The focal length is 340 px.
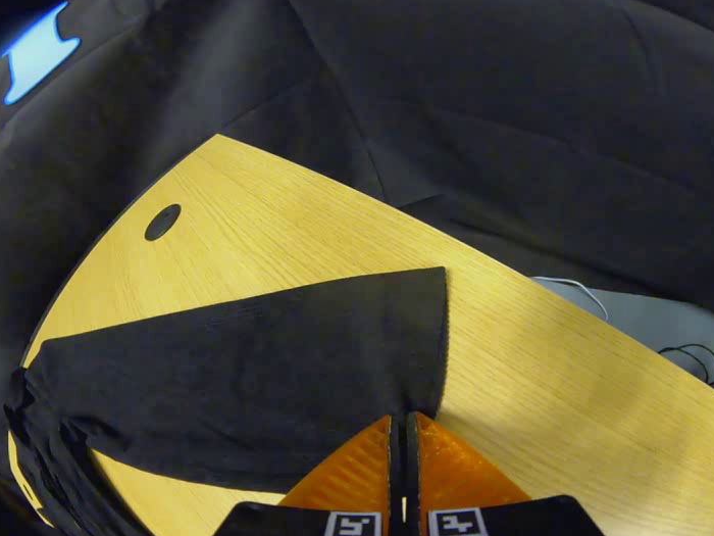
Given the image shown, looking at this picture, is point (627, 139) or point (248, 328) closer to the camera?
point (248, 328)

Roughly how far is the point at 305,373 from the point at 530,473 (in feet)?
0.41

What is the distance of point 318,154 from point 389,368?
0.74 m

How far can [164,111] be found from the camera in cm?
48.6

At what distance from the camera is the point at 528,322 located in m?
0.15

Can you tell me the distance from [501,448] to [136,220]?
0.46 metres

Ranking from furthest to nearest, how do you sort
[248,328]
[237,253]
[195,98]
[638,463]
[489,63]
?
[195,98] > [489,63] > [237,253] > [248,328] > [638,463]

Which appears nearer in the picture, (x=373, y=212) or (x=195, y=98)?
(x=373, y=212)

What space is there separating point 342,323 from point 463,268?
7.4cm

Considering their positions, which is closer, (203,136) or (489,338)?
(489,338)

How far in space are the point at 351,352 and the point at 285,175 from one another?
0.19 metres

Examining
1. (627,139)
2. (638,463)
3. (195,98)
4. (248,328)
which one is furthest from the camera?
(195,98)

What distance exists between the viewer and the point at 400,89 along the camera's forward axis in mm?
580

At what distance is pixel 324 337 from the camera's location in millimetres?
177

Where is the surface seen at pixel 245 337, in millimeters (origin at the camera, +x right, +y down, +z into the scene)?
(-69, 46, 194)

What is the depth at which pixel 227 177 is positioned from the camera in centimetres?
32.3

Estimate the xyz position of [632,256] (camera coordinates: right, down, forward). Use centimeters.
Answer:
(56.5, -4.9, 52.7)

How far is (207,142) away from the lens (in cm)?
42.7

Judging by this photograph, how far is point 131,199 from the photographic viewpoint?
526 mm

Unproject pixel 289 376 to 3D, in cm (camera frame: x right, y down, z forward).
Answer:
(-3.8, 6.4, 16.9)

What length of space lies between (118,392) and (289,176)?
24.9 centimetres

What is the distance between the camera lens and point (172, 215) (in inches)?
12.51

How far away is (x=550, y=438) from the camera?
11.1 cm
